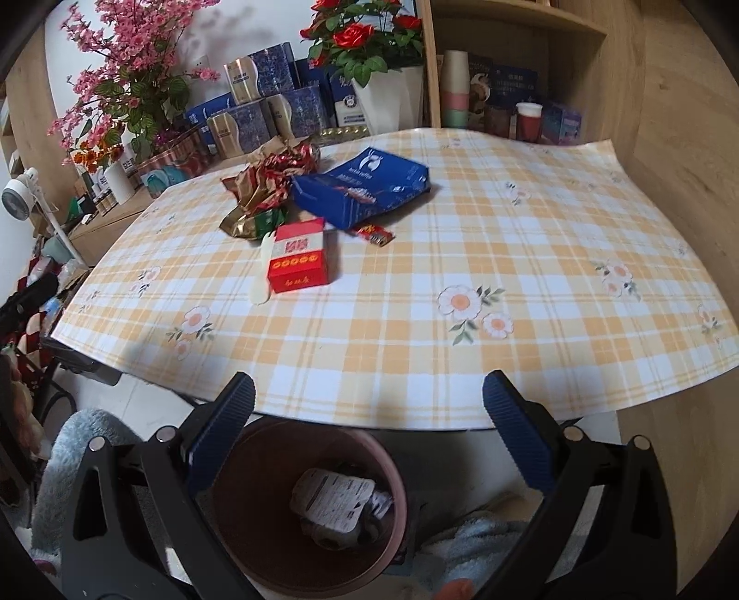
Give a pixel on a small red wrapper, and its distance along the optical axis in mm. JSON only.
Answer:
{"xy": [375, 234], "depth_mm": 305}

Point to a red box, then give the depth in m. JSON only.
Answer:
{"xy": [299, 261], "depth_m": 0.265}

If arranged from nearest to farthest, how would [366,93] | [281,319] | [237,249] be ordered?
[281,319] < [237,249] < [366,93]

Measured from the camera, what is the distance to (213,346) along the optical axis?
239mm

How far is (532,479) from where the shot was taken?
6.1 cm

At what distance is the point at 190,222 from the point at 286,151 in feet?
0.739

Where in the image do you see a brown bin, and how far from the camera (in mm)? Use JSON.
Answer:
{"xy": [258, 502], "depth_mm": 349}

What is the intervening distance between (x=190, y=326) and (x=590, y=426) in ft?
2.839

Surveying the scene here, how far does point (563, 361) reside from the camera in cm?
18.5

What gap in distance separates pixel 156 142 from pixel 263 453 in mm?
1171

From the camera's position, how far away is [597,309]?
20.9cm

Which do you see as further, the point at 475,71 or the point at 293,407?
the point at 475,71

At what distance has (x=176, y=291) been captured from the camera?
30.3cm

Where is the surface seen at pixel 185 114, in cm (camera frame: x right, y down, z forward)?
(-71.4, -70.2, 75.8)

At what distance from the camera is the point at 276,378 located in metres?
0.212

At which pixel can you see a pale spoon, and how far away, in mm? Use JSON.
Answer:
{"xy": [260, 291], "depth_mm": 279}

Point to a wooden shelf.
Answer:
[531, 17]

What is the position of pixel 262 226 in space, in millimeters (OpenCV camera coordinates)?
(-135, -87, 332)

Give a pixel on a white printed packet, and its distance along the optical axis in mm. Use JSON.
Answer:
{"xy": [335, 496], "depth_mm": 410}

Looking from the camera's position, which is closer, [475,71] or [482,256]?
[482,256]

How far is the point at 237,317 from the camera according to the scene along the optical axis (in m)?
0.260

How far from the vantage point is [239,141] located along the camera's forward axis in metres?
0.746

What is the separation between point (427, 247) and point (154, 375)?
0.320 m
